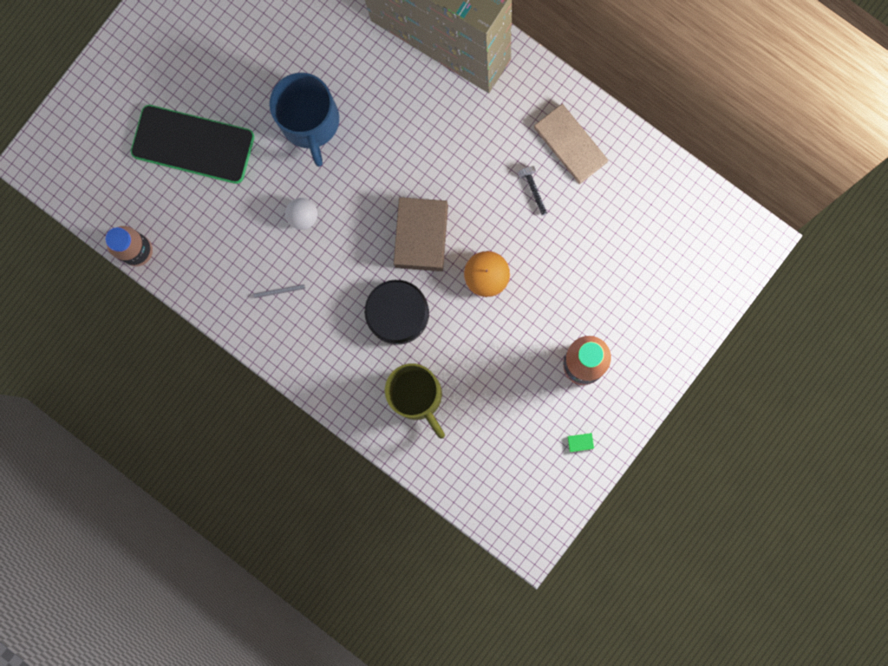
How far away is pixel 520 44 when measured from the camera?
209.1cm

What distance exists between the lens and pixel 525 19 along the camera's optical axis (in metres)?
2.36

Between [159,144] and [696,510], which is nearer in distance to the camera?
[159,144]

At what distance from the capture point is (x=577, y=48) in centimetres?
231.4

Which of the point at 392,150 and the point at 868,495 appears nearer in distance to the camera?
the point at 392,150

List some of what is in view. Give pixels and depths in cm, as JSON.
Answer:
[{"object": "ball", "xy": [301, 213], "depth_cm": 203.9}]

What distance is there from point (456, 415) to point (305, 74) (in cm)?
49.2

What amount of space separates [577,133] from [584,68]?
0.36m

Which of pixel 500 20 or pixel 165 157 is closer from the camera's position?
pixel 500 20

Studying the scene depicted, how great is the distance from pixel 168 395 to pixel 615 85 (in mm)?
1115

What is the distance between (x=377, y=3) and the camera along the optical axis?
198.3cm

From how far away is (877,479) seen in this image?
2889 mm

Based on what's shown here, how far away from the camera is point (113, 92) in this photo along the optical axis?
2108mm

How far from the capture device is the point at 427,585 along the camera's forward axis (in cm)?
290.6

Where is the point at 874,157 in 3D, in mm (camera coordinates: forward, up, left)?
(1852, 212, -519)

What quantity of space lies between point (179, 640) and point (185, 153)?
0.66 m

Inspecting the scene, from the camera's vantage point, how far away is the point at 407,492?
9.591 feet

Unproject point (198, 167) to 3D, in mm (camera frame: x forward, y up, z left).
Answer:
(2085, 224, 334)
